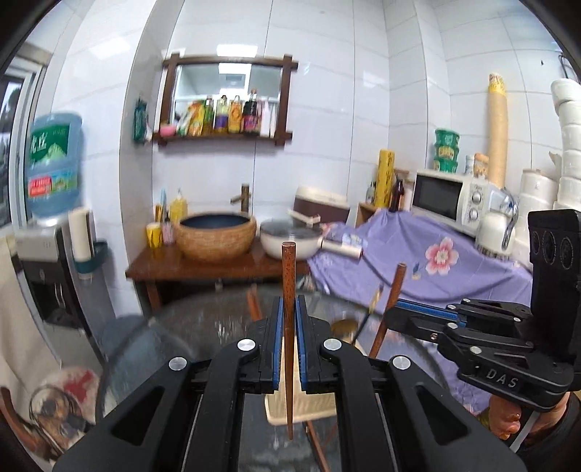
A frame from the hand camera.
Not the pixel distance, the real one: how far is the woven basin near (216,236) from the spot at (427,104)?
A: 2.144 m
B: 3.425 m
C: 1.342 m
C
How far away from the viewer does the brown wooden chopstick near (289,276) sit?
A: 0.056 m
B: 0.119 m
B
need distance the spot at (279,114) to the basket near (312,407)
A: 2.353 m
B: 1.273 m
B
